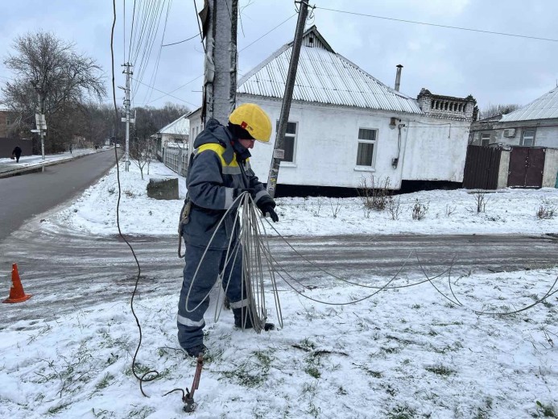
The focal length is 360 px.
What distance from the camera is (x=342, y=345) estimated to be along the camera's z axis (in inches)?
120

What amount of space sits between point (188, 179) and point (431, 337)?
2522mm

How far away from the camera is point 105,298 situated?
14.2 ft

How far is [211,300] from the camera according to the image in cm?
371

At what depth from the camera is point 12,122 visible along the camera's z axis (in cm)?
4594

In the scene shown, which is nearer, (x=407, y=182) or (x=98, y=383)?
(x=98, y=383)

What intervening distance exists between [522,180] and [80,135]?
63670 mm

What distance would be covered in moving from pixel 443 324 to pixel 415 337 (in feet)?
1.48

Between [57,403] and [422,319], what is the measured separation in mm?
3123

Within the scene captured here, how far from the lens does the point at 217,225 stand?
2762mm

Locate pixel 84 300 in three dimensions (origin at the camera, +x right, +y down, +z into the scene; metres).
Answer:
(-2.32, 1.08, 4.31)

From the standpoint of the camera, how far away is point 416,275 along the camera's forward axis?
17.9 feet

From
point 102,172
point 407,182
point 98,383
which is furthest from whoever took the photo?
point 102,172

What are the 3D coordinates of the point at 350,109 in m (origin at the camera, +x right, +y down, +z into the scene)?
(2.89, -4.00, 14.57)

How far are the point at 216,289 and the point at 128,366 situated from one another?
1.14 m

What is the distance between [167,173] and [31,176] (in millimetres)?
7449

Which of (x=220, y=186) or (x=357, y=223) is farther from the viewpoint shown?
(x=357, y=223)

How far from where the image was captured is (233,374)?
2627mm

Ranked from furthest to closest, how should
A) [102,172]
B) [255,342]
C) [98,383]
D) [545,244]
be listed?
[102,172] > [545,244] > [255,342] > [98,383]

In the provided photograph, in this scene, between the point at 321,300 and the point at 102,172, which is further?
the point at 102,172

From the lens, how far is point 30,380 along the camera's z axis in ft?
8.48

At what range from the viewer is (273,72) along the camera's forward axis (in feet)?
46.8

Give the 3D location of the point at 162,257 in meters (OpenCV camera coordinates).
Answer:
(-2.03, 0.83, 6.30)
